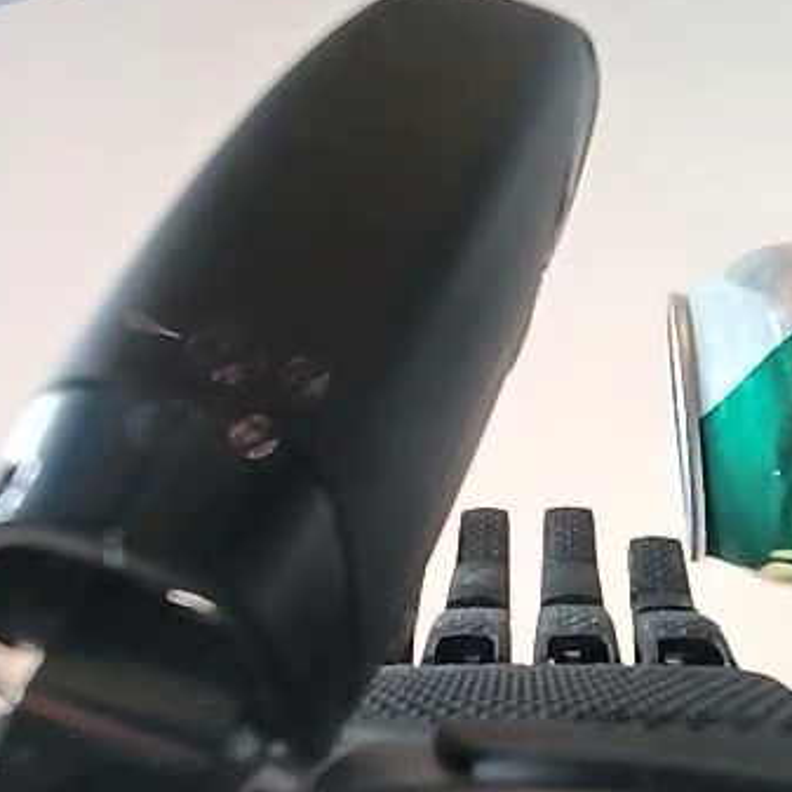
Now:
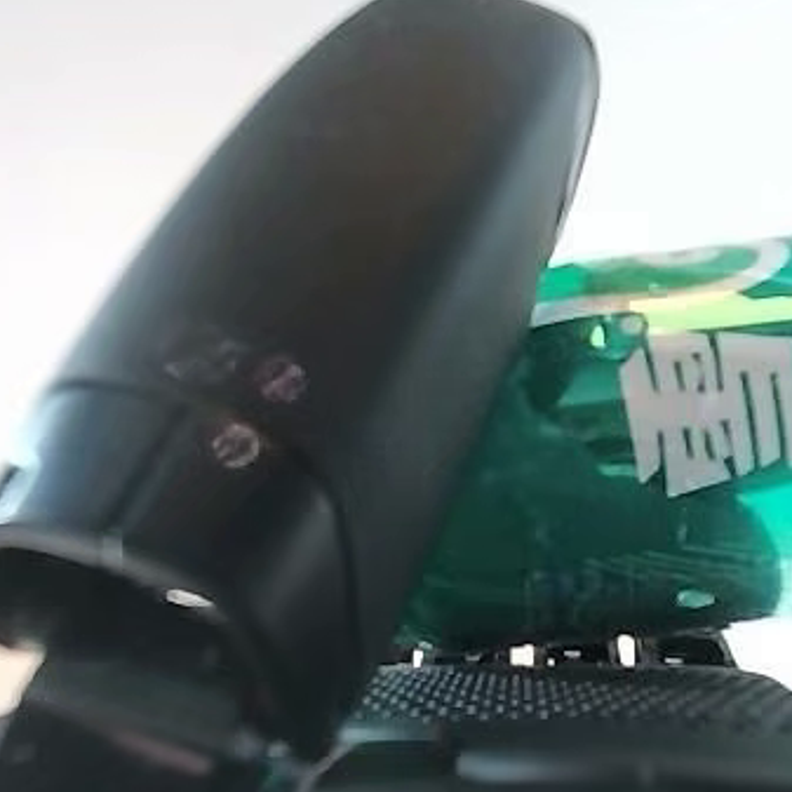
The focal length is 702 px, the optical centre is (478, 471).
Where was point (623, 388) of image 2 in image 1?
out of view
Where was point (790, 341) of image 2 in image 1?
out of view
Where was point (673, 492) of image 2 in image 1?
out of view
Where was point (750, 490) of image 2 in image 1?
out of view
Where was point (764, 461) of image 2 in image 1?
out of view
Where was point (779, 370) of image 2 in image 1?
out of view
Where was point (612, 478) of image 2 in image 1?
out of view
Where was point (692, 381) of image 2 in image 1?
out of view
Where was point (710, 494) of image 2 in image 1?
out of view
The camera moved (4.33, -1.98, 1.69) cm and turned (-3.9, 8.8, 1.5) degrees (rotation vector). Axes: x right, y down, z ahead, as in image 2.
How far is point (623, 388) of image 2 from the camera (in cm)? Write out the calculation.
In image 1: out of view, so can't triangulate
Depth ≈ 9.3 cm
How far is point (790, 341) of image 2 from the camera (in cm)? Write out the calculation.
In image 1: out of view, so can't triangulate
Depth ≈ 9.3 cm
